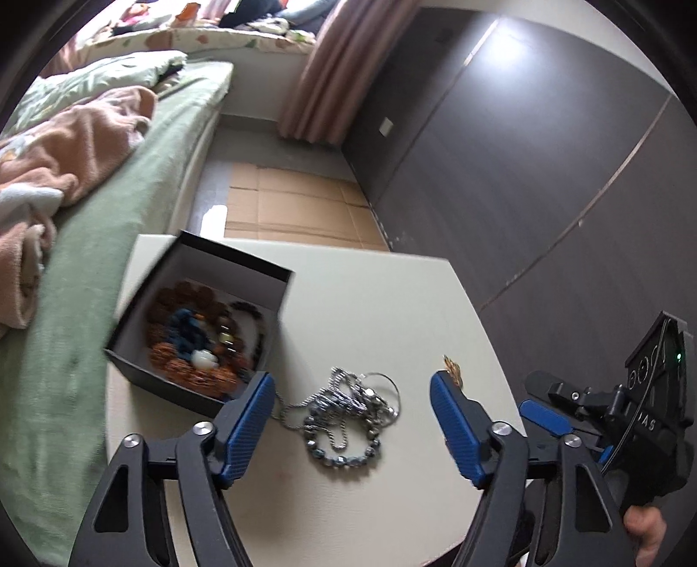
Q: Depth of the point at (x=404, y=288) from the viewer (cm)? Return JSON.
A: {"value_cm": 33.2}
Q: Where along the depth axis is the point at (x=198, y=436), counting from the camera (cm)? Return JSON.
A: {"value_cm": 6.3}
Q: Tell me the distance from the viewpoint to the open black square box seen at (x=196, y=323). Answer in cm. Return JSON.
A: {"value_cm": 17.1}
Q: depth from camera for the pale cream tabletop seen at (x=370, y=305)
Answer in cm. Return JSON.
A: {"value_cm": 29.3}
